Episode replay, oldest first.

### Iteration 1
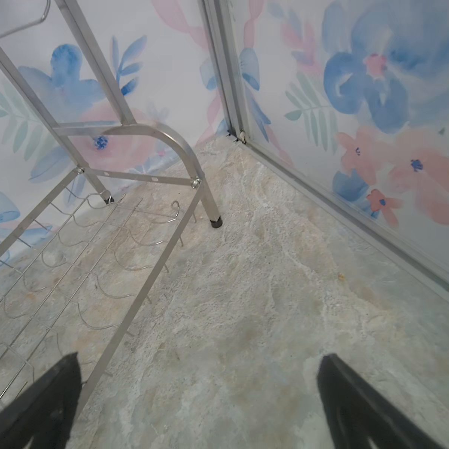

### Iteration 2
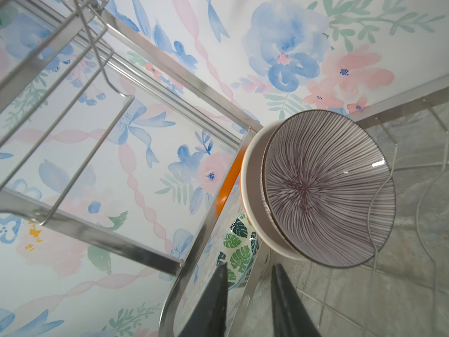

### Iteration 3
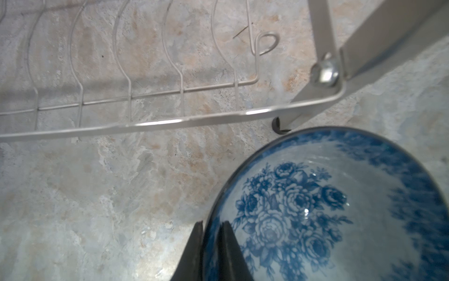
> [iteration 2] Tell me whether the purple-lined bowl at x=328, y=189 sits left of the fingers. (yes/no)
No.

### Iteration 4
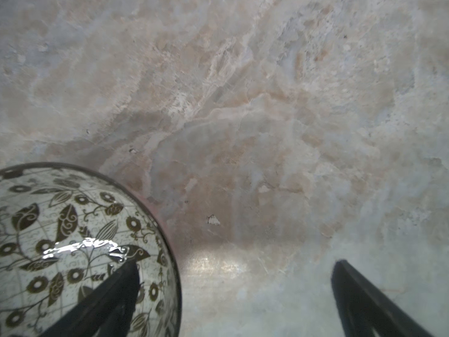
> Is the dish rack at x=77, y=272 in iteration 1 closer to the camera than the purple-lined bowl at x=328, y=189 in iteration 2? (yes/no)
No.

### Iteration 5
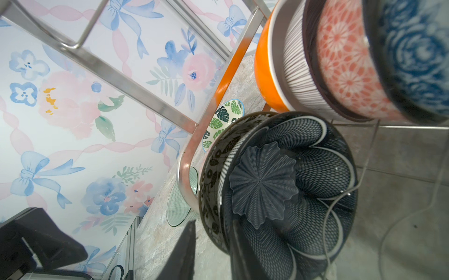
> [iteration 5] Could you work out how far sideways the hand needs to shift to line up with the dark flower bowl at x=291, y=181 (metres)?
Right 0.080 m.
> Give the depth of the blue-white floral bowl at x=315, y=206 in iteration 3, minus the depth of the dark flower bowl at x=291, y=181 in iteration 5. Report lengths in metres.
-0.049 m.
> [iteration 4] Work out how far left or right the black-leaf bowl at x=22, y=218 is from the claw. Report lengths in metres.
Left 0.122 m.
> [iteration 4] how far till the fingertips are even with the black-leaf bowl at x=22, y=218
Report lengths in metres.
0.030 m.
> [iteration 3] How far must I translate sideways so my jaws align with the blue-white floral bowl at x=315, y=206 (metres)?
Right 0.071 m.
